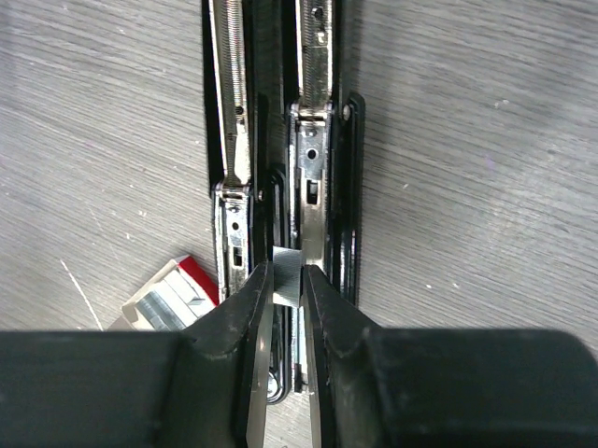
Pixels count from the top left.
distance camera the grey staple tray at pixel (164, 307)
233mm
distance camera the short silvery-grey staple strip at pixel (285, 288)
143mm
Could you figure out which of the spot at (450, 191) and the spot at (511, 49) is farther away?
The spot at (450, 191)
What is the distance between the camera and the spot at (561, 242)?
150mm
